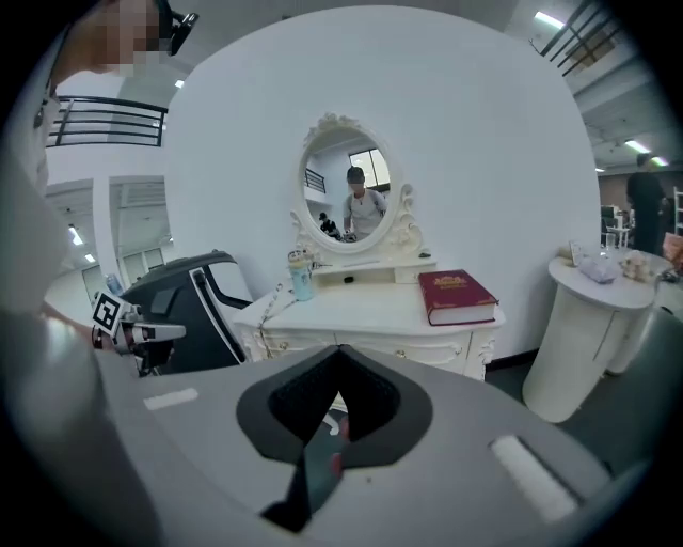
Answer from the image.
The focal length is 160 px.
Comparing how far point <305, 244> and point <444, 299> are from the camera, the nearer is point <444, 299>.
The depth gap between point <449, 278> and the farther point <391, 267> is 0.157 m.
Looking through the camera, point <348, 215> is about 0.781 m away.
